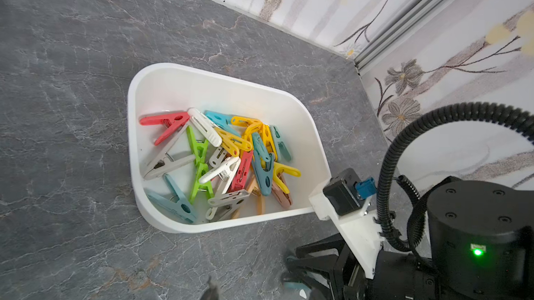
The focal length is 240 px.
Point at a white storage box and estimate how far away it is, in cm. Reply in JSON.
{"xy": [168, 87], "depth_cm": 26.1}
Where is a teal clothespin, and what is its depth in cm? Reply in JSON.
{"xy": [282, 151], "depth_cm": 37.6}
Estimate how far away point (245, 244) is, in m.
0.290
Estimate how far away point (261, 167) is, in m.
0.321
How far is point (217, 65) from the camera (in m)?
0.377
